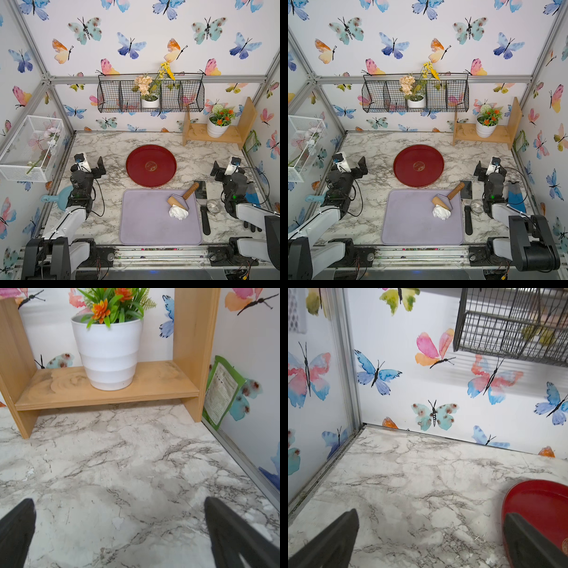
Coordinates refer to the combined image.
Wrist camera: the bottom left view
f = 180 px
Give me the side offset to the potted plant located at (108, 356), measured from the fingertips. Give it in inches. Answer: left 0.6 inches
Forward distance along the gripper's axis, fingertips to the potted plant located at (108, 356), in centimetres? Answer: 23.3 centimetres
